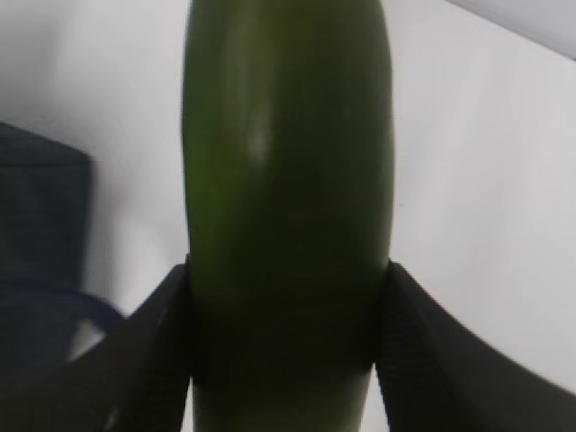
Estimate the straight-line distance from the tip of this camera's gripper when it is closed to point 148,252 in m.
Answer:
0.22

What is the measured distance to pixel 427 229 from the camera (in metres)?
0.33

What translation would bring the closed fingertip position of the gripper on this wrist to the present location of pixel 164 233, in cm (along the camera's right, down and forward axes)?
(-8.9, -0.1, 19.6)

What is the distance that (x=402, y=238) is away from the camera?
33.1cm

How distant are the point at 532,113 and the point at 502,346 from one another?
18.0 centimetres

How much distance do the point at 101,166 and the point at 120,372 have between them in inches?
10.73

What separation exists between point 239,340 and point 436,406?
42 mm

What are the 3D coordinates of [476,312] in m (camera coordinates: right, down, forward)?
(0.139, 0.084, 0.331)

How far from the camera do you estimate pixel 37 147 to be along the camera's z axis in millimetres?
302

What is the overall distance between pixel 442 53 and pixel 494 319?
0.676ft

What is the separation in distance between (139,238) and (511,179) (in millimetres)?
283

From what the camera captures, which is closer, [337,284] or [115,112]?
[337,284]

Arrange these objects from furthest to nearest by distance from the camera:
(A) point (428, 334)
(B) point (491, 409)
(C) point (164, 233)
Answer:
(C) point (164, 233) > (A) point (428, 334) > (B) point (491, 409)

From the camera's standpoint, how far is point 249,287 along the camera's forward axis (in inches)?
3.56

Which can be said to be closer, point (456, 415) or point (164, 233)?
point (456, 415)

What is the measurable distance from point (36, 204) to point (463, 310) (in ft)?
1.01

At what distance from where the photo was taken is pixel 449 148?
0.34 metres

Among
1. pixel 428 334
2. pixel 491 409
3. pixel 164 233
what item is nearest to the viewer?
pixel 491 409

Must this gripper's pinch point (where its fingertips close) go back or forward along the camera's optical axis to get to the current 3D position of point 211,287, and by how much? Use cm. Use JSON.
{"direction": "back", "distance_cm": 2.7}

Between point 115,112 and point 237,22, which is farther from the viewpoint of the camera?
point 115,112

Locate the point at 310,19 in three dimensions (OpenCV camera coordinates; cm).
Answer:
(0.4, -3.2, 7.8)

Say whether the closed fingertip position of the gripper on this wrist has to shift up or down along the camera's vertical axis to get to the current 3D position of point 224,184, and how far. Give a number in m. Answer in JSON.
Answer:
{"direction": "up", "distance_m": 0.028}

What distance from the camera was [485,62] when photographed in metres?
0.35

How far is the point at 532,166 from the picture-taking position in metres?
0.34

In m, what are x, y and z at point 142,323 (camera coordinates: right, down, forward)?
(-0.029, 0.024, 0.086)

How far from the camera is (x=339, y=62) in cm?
8.0

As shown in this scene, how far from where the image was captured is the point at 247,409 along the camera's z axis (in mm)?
102
